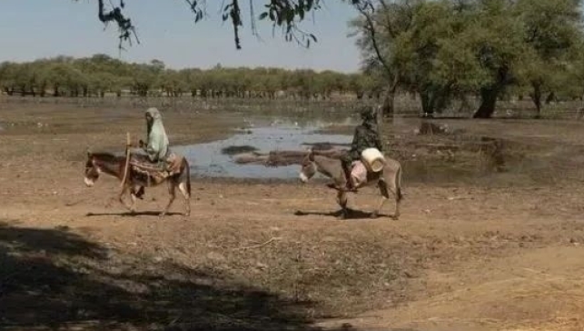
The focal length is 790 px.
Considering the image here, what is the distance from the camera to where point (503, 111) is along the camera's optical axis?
76.5 m

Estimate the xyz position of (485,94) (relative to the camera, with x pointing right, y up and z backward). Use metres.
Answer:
(15.37, 5.66, -62.60)

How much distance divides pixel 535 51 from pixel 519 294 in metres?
60.8

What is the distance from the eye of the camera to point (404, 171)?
2480 centimetres

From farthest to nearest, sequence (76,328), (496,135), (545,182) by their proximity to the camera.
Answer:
1. (496,135)
2. (545,182)
3. (76,328)

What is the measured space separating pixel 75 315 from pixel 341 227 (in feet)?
20.8

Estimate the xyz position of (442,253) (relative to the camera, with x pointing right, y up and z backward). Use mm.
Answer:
(2349, -1366, -12249)

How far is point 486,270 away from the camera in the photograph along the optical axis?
10.8m

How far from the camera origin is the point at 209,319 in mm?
7148

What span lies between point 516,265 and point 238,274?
385 cm

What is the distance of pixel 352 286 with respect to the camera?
1078 centimetres

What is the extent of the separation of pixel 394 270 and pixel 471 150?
2144 cm

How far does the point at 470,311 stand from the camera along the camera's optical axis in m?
8.13

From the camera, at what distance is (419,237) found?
13018 mm

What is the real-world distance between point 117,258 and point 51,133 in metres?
29.0

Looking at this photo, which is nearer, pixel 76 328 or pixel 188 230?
pixel 76 328

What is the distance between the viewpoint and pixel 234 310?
9.12 meters

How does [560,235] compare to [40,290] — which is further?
[560,235]

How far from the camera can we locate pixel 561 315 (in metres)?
7.66

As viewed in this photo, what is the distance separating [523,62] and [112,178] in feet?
158

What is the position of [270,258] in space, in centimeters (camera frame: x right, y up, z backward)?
(-33, -140, -1182)

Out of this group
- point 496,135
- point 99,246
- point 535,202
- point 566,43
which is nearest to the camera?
point 99,246

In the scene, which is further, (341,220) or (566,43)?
(566,43)
